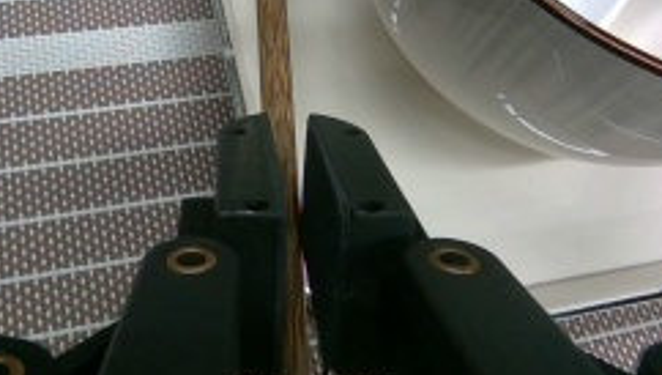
Tell me how far into the scene the plate at pixel column 474, row 217 sits, measured from the camera. Answer: 16 cm.
How far is the spot at pixel column 491, row 36 from me, looking through this camera? Answer: 11 cm.
What distance is the spot at pixel column 113, row 313 from the camera at? Answer: 12 cm.
